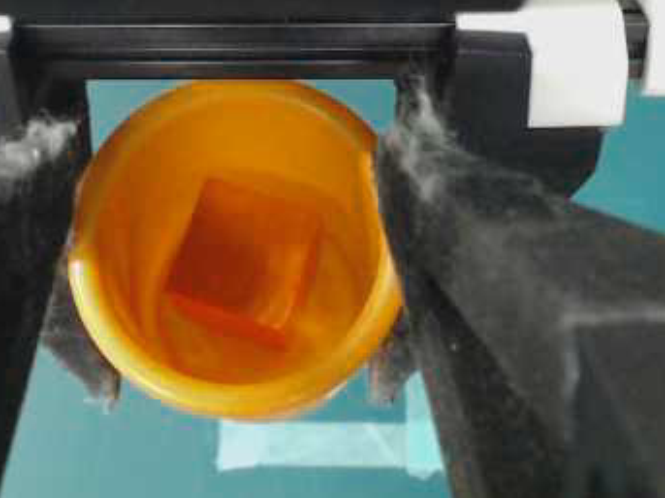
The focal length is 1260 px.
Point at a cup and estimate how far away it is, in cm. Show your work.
Pixel: (229, 247)
Edges: (235, 82), (235, 419)
Size in pixels = 419 − 82 = 337 px
Real size ≈ 4.3 cm
Distance from the camera = focal length × real size / size in pixels = 1260 × 4.3 / 337 = 16.1 cm
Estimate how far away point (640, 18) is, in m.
0.16
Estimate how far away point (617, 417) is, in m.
0.08
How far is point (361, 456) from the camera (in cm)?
35.4
